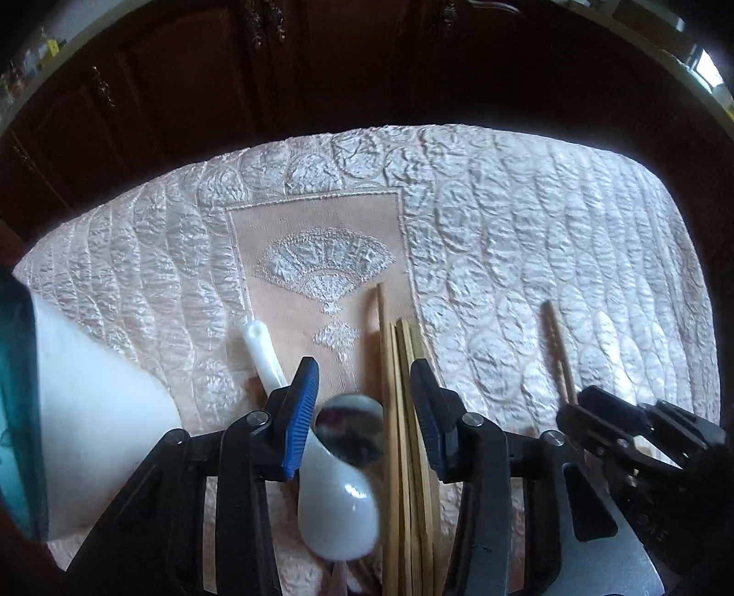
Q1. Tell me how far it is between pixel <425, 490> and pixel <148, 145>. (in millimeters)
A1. 902 millimeters

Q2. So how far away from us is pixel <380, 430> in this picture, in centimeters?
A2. 13.2 centimeters

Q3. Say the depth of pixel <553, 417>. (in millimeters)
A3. 139 millimeters

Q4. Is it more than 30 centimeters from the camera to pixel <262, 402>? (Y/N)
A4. N

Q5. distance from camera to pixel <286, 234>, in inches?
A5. 6.2 inches

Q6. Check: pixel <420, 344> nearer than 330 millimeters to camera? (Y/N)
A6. Y

